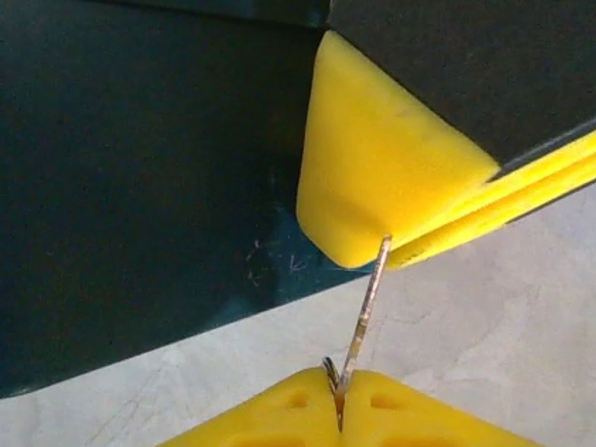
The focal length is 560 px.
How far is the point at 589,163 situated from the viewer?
9.9 centimetres

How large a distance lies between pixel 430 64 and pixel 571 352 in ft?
0.889

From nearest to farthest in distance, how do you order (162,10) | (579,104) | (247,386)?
(579,104)
(162,10)
(247,386)

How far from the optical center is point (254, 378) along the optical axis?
0.210 metres

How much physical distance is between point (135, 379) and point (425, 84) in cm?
15.3

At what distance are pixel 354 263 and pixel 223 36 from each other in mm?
46

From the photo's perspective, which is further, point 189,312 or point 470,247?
point 470,247

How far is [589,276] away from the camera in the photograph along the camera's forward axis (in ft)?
1.159

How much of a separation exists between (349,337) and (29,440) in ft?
0.406

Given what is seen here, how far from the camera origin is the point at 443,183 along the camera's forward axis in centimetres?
7.9

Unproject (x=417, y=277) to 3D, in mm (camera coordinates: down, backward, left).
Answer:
(27, -283, -61)

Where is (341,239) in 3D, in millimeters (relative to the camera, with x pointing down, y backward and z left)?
(3, -101, -8)

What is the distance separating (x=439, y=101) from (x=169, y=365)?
0.155m

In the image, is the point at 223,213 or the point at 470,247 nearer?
the point at 223,213

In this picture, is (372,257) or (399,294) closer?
(372,257)

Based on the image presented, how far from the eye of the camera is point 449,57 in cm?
7.4

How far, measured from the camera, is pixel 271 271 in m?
0.115

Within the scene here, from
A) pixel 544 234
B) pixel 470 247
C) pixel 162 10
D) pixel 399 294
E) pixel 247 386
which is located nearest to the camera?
pixel 162 10

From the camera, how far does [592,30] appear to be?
61mm

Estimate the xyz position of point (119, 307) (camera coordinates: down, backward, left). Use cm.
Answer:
(1.3, -9.0, 2.8)

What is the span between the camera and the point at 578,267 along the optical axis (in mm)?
354

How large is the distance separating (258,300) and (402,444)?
0.158 feet

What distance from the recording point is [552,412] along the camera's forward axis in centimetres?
26.1
